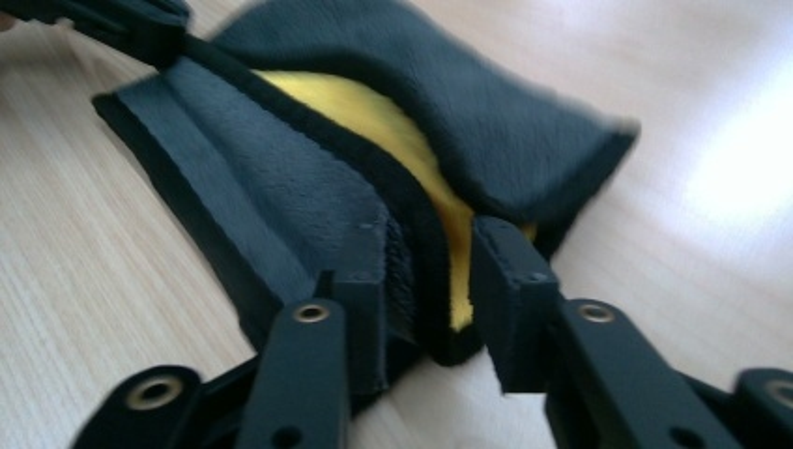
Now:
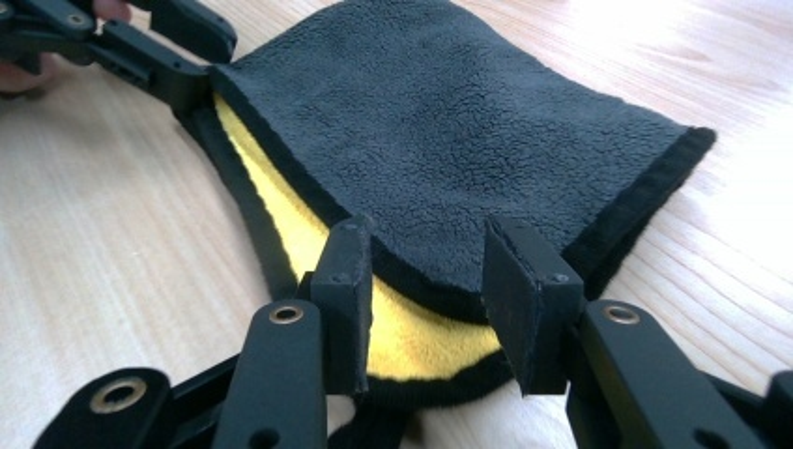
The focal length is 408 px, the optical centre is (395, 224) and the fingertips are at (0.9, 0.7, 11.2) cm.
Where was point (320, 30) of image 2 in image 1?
[253, 23]
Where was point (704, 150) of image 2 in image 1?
[629, 144]
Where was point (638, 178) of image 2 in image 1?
[566, 172]
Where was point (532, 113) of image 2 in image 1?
[463, 106]
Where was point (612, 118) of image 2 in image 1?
[542, 110]
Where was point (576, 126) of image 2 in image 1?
[507, 118]
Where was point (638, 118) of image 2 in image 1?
[567, 111]
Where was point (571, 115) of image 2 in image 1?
[502, 107]
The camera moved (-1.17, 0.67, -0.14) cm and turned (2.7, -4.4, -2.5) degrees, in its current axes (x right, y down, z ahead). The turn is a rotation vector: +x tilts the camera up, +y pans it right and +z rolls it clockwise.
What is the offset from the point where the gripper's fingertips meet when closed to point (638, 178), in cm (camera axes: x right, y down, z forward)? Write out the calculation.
In image 1: (566, 172)
Lens distortion: small
With the camera's turn undone = (566, 172) rotated by (-2.7, 4.4, 2.5) degrees = (605, 198)
Parallax in x = 605 - 638 = -33 px
Pixels from centre = 605 - 395 = 210 px
Depth = (focal length * move right - pixels from centre * move ahead) / parallax = (408 * (-1.17) - 210 * (-0.14)) / (-33) = (-477.36 - (-29.4)) / (-33) = -447.96 / (-33) = 13.6 cm
Right of the camera = (x - centre x) * depth / focal length = (638 - 395) * 13.6 / 408 = 8.1 cm
Down from the camera = (y - centre y) * depth / focal length = (178 - 224) * 13.6 / 408 = -1.5 cm
Offset = (right, down, depth) - fingertips = (8.1, -1.5, 13.6) - (0.9, 0.7, 11.2) = (7.2, -2.2, 2.4) cm
Is that point where the fingertips would close? no
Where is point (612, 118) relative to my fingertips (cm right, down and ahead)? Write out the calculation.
In image 1: (542, 110)
Lens distortion: small
With the camera's turn undone = (542, 110) rotated by (-2.7, 4.4, 2.5) degrees = (581, 135)
Parallax in x = 581 - 612 = -31 px
Pixels from centre = 581 - 395 = 186 px
Depth = (focal length * move right - pixels from centre * move ahead) / parallax = (408 * (-1.17) - 186 * (-0.14)) / (-31) = (-477.36 - (-26.04)) / (-31) = -451.32 / (-31) = 14.6 cm
Right of the camera = (x - centre x) * depth / focal length = (612 - 395) * 14.6 / 408 = 7.8 cm
Down from the camera = (y - centre y) * depth / focal length = (118 - 224) * 14.6 / 408 = -3.8 cm
Offset = (right, down, depth) - fingertips = (7.8, -3.8, 14.6) - (0.9, 0.7, 11.2) = (6.9, -4.5, 3.4) cm
Is that point where the fingertips would close? no
